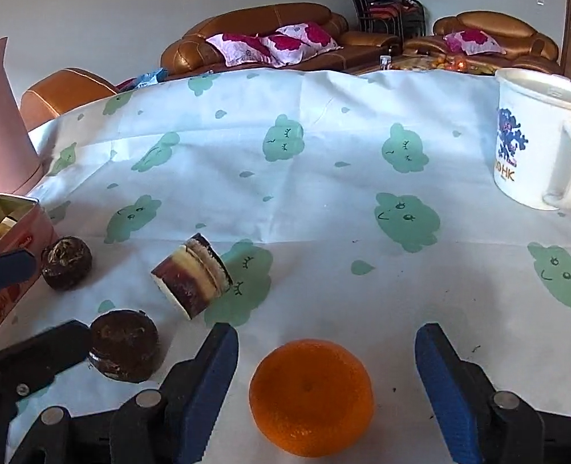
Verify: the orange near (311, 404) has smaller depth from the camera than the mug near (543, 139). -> yep
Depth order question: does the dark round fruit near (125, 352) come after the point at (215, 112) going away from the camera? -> nope
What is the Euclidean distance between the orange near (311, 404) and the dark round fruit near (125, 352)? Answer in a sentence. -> The distance separating the orange near (311, 404) and the dark round fruit near (125, 352) is roughly 9.6 centimetres.
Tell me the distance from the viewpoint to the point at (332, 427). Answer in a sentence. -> Along the camera's viewing axis, the point at (332, 427) is 10.8 centimetres out.
